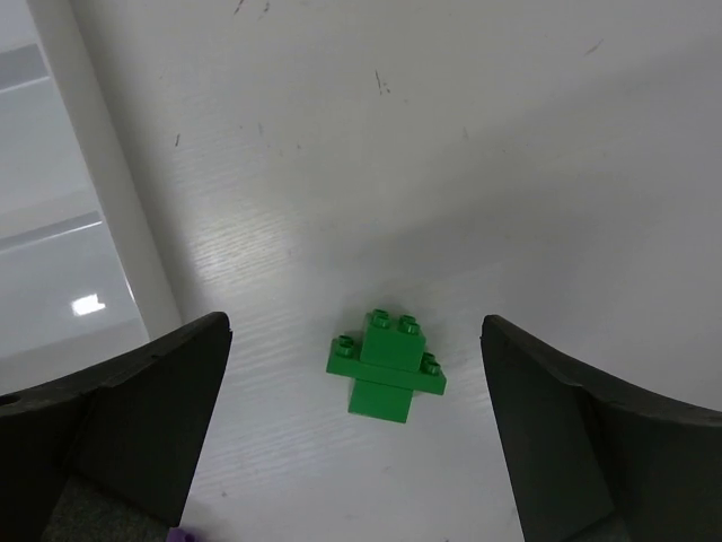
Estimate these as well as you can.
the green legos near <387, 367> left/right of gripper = right
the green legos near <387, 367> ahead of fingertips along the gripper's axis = 2.7 centimeters
